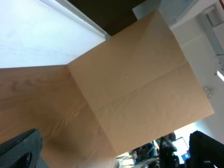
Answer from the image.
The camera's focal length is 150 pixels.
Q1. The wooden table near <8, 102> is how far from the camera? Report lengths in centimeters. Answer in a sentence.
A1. The wooden table near <8, 102> lies at roughly 56.7 centimeters from the camera.

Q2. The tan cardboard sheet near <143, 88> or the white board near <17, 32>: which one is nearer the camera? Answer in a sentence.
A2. In this photo, of the tan cardboard sheet near <143, 88> and the white board near <17, 32>, the one closer to the camera is the white board.

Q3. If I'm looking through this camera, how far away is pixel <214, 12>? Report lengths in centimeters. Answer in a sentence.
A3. From the viewpoint of this photo, pixel <214, 12> is 273.0 centimeters away.

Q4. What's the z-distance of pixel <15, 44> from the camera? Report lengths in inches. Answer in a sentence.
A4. The z-distance from the camera to pixel <15, 44> is 19.6 inches.

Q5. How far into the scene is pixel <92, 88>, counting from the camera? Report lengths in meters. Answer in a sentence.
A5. Pixel <92, 88> sits 1.140 meters from the camera.

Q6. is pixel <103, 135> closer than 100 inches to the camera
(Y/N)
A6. Y.

